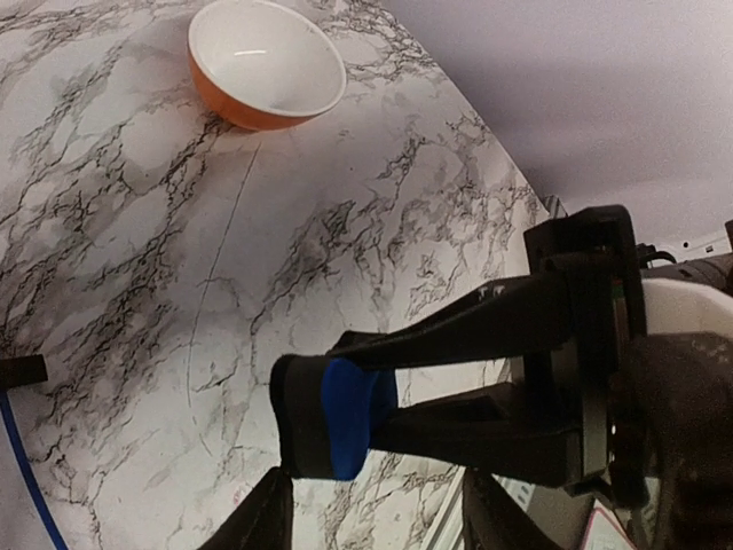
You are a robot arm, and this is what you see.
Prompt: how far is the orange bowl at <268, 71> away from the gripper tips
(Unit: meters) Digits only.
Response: 0.285

